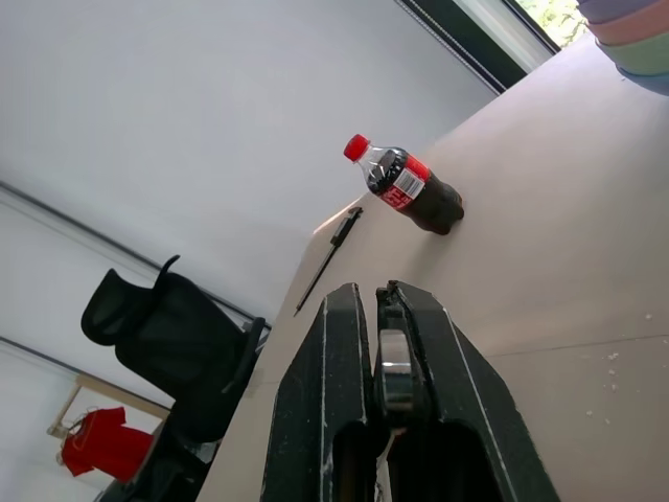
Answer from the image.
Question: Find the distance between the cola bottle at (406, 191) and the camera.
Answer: Approximately 44.3 centimeters.

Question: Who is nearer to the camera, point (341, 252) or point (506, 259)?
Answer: Point (506, 259).

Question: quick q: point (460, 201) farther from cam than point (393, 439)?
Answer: Yes.

